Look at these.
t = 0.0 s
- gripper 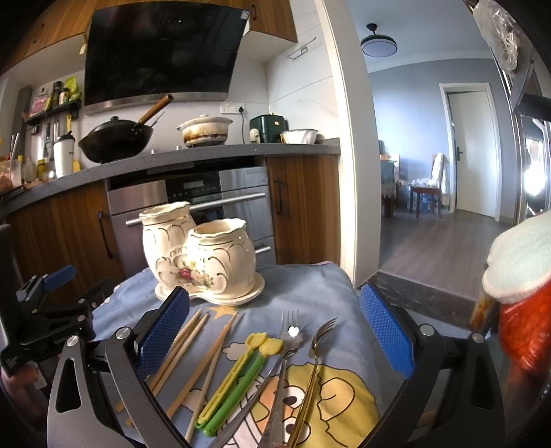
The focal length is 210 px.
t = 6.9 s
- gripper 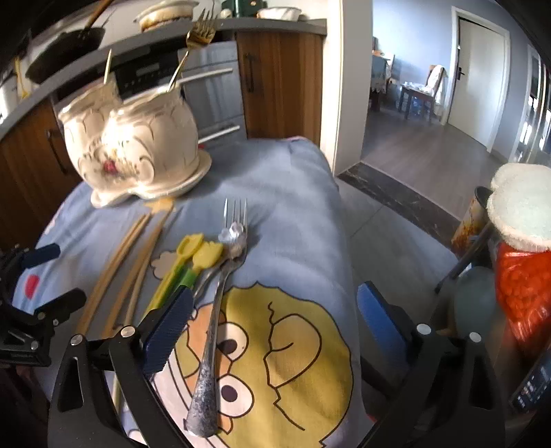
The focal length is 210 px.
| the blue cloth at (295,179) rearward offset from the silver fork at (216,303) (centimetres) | 8.9 |
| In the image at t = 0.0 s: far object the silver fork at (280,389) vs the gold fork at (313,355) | gold fork |
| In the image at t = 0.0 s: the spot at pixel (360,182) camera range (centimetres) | 101.9 |
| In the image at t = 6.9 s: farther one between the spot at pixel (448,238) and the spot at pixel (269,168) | spot at pixel (448,238) |
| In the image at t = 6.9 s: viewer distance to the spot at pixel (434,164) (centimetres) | 127.8 |
